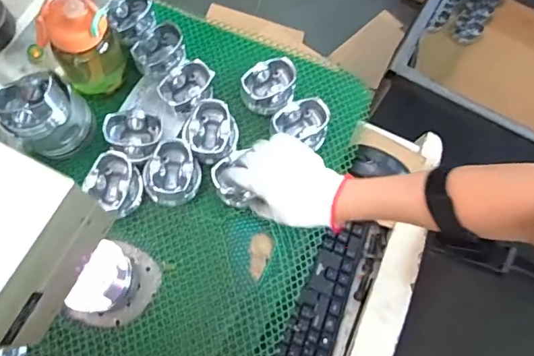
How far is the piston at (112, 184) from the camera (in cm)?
63.4
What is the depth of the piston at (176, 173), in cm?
64.7
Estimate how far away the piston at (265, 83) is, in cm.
71.0
